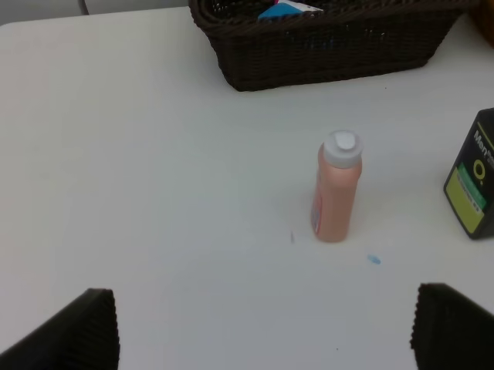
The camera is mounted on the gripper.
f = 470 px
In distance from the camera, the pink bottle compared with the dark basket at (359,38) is closer.
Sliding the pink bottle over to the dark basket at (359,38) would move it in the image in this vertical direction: up.
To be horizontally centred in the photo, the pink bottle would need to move left.
